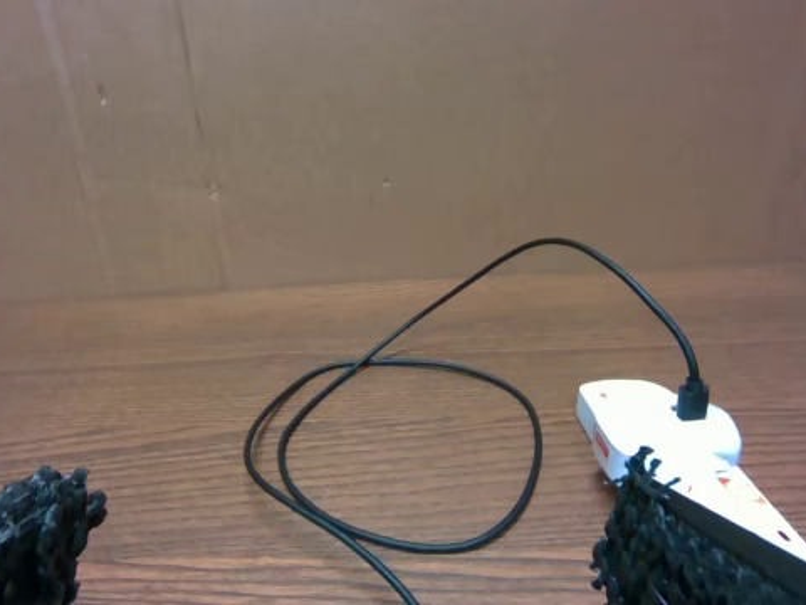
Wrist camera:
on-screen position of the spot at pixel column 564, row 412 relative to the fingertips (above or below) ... Above.
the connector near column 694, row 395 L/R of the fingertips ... Right.
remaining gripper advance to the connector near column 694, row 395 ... 17.3 cm.
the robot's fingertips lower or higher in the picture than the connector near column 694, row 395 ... Lower.
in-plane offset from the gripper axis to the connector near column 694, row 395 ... Right 18.3 cm and down 9.6 cm.
